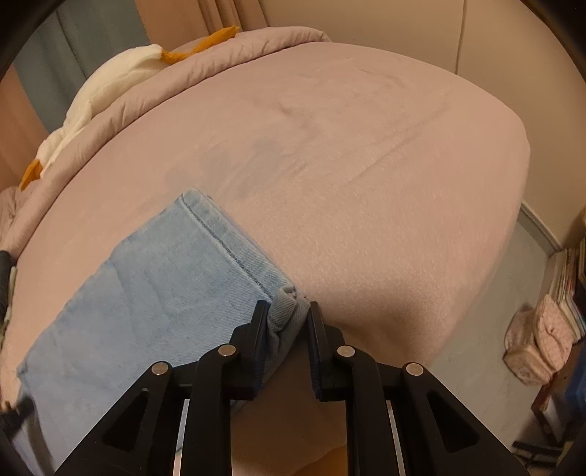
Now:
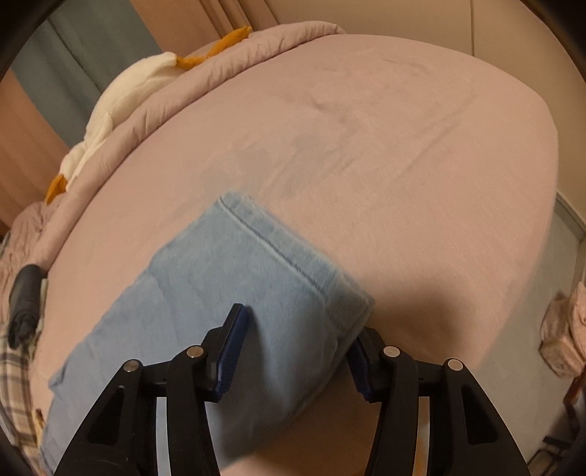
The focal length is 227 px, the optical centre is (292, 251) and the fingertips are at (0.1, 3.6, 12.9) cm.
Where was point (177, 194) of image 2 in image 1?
[144, 189]
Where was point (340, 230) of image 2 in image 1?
[286, 232]
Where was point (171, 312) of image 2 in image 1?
[128, 304]
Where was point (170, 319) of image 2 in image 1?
[127, 308]
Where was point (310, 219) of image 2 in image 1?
[259, 221]
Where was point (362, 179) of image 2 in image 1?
[312, 183]
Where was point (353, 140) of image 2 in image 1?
[310, 145]
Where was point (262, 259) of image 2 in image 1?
[214, 259]
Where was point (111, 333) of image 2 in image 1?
[74, 321]
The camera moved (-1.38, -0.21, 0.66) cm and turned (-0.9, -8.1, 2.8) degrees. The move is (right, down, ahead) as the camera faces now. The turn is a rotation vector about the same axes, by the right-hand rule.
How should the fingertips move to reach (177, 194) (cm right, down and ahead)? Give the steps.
Match in image 1: (144, 189)
Lens distortion: too large to triangulate
Depth by eye ~ 22.3 cm
Right of the camera ~ -12.7 cm
Down from the camera ~ -6.2 cm
From the fingertips = (right, down, depth) - fingertips = (-12.7, -6.2, 22.3) - (0.1, 3.6, 12.9) = (-12.8, -9.8, 9.4) cm
Would the fingertips close on that exact spot? no
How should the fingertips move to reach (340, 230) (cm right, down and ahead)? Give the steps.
Match in image 1: (286, 232)
Lens distortion: small
With the camera's turn undone = (286, 232) rotated by (0.9, 8.1, -2.8) degrees = (317, 228)
Disparity in x = 317 - 340 = -23 px
Pixels from centre = 317 - 292 = 25 px
Depth = (focal length * move right - pixels from centre * move ahead) / disparity = (227 * (-1.38) - 25 * 0.66) / (-23) = (-313.26 - 16.5) / (-23) = -329.76 / (-23) = 14.3 cm
Right of the camera = (x - centre x) * depth / focal length = (340 - 292) * 14.3 / 227 = 3.0 cm
Down from the camera = (y - centre y) * depth / focal length = (230 - 251) * 14.3 / 227 = -1.3 cm
From the fingertips = (right, down, depth) - fingertips = (3.0, -1.3, 14.3) - (0.1, 3.6, 12.9) = (2.9, -4.9, 1.4) cm
Would the fingertips close on that exact spot? no
